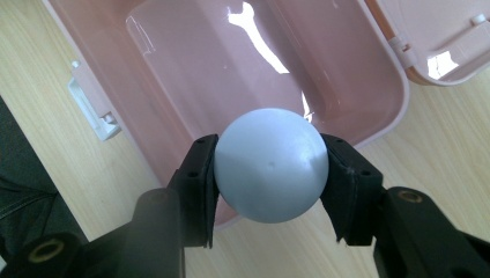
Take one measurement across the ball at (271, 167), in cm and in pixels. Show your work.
Physical span ≈ 4.0 cm
Edge pixels: (271, 109), (271, 222)
Apparent span = 222 - 109 = 113 px
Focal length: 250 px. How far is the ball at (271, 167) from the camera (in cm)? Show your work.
Depth = focal length × physical span / apparent span = 250 × 4.0 / 113 = 8.8 cm
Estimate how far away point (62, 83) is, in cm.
27.3
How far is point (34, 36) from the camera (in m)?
0.269
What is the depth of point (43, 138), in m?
0.277
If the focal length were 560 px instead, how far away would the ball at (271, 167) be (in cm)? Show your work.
Depth = focal length × physical span / apparent span = 560 × 4.0 / 113 = 19.8 cm
